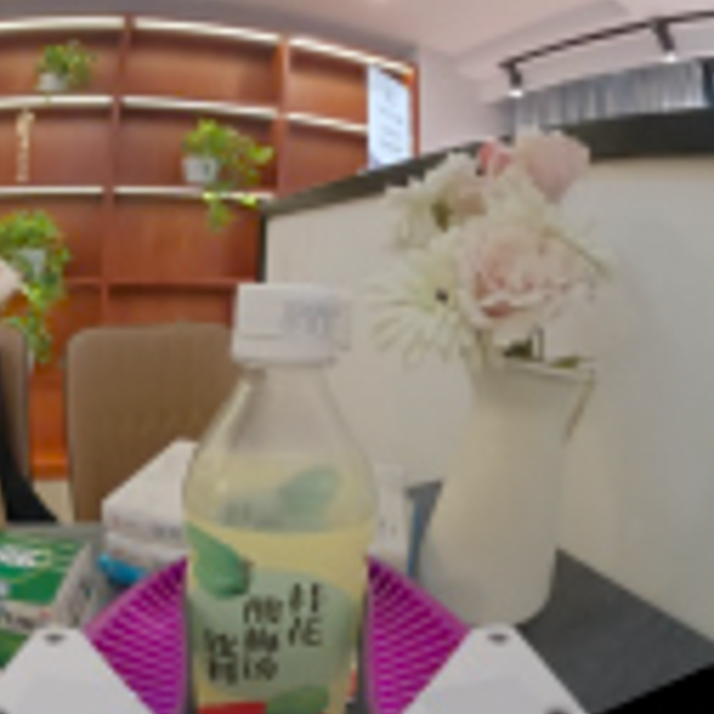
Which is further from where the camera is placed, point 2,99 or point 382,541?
point 2,99

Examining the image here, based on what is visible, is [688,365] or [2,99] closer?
[688,365]

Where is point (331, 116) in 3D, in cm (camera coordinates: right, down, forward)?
(-9.6, -130.2, 246.4)

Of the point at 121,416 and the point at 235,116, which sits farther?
the point at 235,116

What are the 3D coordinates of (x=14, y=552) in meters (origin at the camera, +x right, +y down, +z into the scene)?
(-0.216, 0.129, 0.245)

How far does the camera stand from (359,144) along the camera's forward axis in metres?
2.564

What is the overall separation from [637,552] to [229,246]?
7.438ft

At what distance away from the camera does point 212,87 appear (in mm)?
2154

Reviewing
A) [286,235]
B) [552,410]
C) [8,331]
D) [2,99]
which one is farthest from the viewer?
[2,99]

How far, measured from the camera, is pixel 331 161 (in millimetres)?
2505

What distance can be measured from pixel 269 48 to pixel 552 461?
8.507 feet

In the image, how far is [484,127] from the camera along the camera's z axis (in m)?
2.803

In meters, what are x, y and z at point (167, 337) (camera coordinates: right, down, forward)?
(-0.381, -0.041, 0.949)

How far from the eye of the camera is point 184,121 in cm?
211.9

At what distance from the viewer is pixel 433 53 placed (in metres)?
2.564

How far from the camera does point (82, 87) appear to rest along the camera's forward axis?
1.820 metres

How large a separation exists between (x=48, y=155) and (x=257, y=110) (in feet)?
3.394

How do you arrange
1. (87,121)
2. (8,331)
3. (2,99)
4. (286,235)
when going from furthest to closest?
(87,121) > (2,99) > (286,235) > (8,331)

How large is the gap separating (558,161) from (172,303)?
2.185 metres

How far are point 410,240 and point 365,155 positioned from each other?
7.933ft

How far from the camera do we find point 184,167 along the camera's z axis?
2.163 m

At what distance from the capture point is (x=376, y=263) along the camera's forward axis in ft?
2.653

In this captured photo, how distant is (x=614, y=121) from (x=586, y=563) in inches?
16.70
